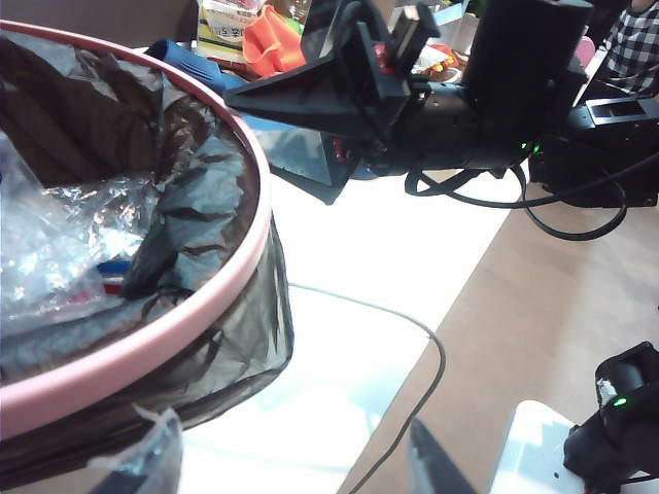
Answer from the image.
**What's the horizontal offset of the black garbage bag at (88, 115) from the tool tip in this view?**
12.2 centimeters to the left.

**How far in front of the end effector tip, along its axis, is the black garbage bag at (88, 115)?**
Around 18.0 centimeters.

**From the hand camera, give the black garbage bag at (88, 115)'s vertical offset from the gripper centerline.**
2.2 centimeters up.

